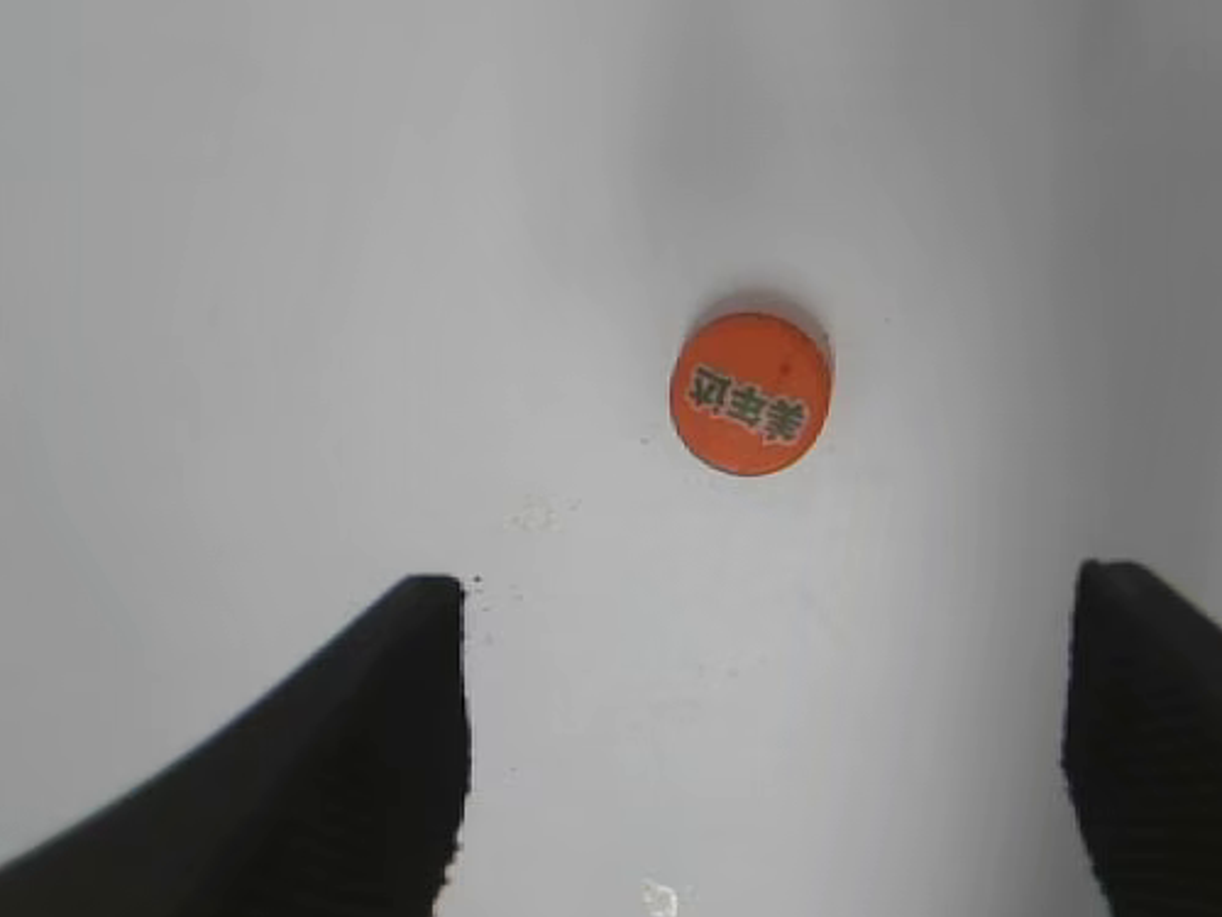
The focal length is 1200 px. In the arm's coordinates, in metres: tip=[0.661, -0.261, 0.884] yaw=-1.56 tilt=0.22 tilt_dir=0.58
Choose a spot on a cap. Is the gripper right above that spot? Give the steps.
Cap: pixel (756, 387)
Where the gripper would land: (823, 426)
Error right in the picture ~ -0.012 m
Error up in the picture ~ 0.007 m
Picture right, in the arm's axes = (cos(yaw), sin(yaw)) = (cos(-1.56), sin(-1.56)) = (0.011, -1.000)
Picture up, in the arm's axes = (-sin(yaw), cos(yaw)) = (1.000, 0.011)
Move = error right * picture right + error up * picture up = -0.012 * (0.011, -1.000) + 0.007 * (1.000, 0.011) = (0.007, 0.012) m
Target = tip + move = (0.661, -0.261) + (0.007, 0.012) = (0.668, -0.249) m
Length of the move = sqrt(0.007**2 + 0.012**2) = 0.014 m
Lined up (within 0.02 m)? 0.014 < 0.02, so yes
